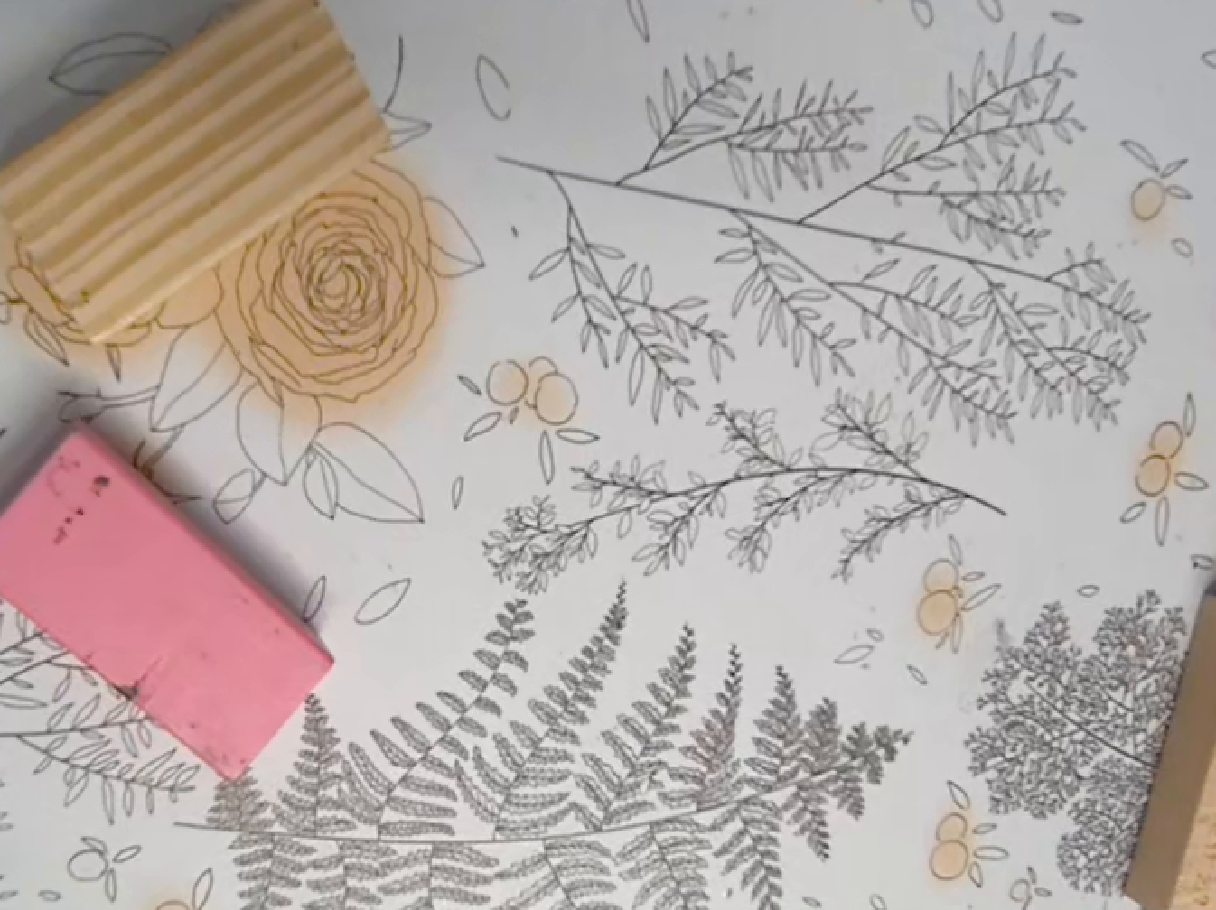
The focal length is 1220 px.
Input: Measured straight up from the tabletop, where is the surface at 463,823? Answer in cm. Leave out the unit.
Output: 0.0
